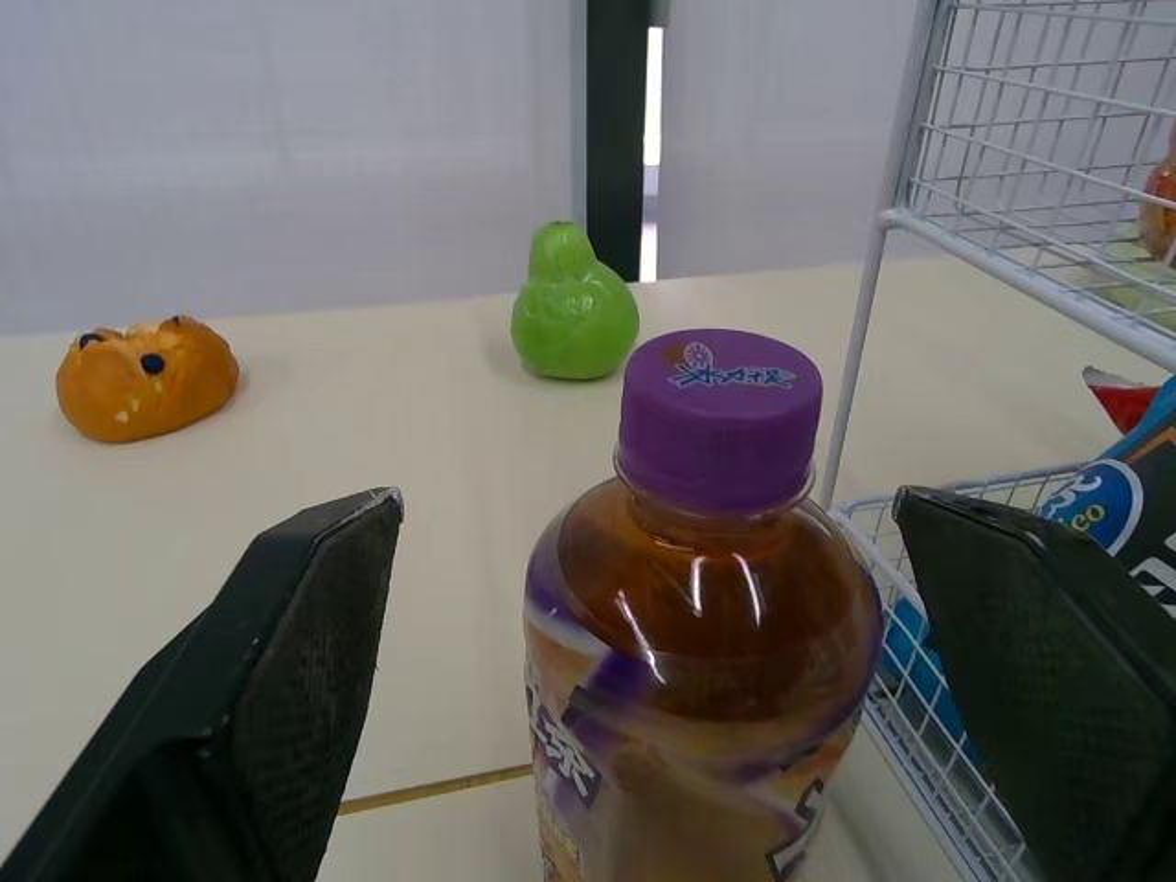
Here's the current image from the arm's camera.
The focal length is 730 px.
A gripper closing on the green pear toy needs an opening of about 6.8 cm.
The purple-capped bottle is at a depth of 10.1 cm.
